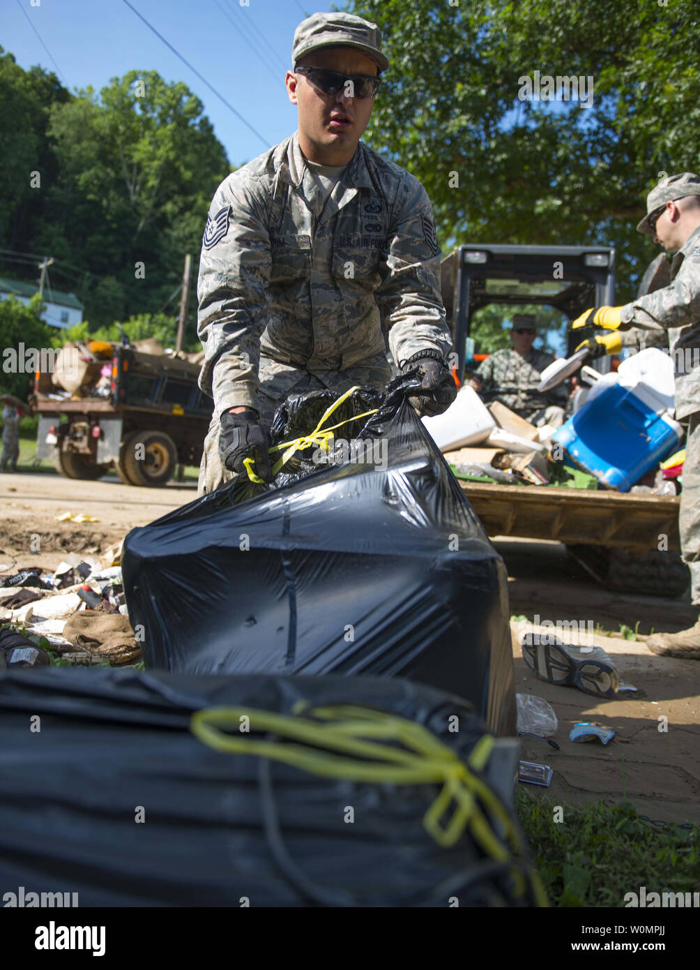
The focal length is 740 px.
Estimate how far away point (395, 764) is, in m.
0.820
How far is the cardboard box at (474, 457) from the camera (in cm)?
441.4
